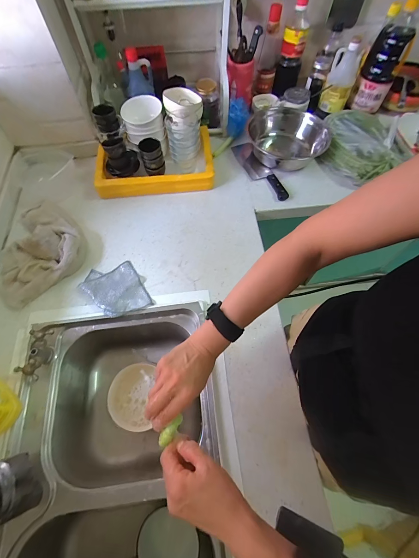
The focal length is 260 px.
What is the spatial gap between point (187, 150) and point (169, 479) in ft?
2.29

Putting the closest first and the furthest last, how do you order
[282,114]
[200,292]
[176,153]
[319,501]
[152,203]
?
[319,501] < [200,292] < [176,153] < [152,203] < [282,114]

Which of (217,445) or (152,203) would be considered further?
(152,203)

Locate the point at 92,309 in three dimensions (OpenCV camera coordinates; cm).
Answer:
(-27.5, 7.2, 61.2)

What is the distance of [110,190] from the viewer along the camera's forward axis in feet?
2.42

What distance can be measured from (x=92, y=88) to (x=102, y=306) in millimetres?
662

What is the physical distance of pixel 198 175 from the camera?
2.446 feet

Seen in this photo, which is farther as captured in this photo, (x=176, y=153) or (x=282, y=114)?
(x=282, y=114)

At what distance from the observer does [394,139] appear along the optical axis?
774 millimetres

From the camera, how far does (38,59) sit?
637 millimetres

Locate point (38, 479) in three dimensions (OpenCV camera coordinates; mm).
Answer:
(-305, 359, 465)

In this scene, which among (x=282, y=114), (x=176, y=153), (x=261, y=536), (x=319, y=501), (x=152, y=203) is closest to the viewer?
(x=261, y=536)

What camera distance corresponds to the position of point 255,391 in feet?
1.73

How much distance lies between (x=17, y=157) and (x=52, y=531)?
0.95m

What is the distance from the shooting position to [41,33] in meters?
0.60

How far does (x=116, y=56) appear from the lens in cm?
79.1

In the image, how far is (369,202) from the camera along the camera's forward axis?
0.852 ft

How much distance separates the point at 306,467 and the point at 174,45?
1177 millimetres

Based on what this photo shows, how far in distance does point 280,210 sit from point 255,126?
32.2 centimetres

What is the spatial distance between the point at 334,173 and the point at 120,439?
0.93 metres

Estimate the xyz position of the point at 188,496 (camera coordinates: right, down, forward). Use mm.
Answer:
(-23, 234, 280)

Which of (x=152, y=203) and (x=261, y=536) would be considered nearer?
(x=261, y=536)

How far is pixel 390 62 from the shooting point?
2.614 feet
